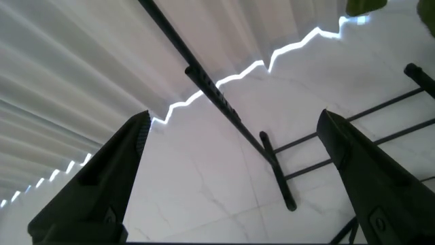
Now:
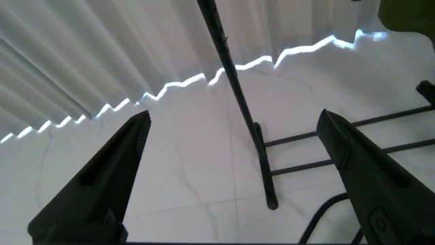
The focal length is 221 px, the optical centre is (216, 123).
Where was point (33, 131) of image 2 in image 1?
[60, 173]
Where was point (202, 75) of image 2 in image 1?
[200, 91]
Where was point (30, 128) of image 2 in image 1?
[57, 171]
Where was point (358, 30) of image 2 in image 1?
[341, 17]
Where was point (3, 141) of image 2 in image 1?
[36, 187]
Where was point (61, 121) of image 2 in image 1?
[84, 160]
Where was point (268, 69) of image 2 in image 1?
[263, 74]
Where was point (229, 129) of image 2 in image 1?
[239, 141]
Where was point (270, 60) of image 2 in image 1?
[262, 64]
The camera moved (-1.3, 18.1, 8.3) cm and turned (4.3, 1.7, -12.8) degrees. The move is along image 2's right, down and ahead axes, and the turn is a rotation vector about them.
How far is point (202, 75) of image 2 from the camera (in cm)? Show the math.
In image 1: (200, 91)
Lens distortion: small
Without the rotation = (200, 91) rotated by (-4.3, -1.7, 12.8) degrees = (199, 104)
Shift in y = 104 − 75 = 29 px
Pixels from centre = 104 − 123 = -19 px
Depth = (focal length × move down − pixels from centre × move ahead) ÷ shift = (221 × 18.1 − (-19) × 8.3) ÷ 29 = (4000.1 − (-157.7)) ÷ 29 = 4157.8 ÷ 29 = 143.4 cm
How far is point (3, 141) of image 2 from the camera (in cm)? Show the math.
In image 1: (36, 187)
Lens distortion: too large to triangulate
Depth ≈ 179.8 cm
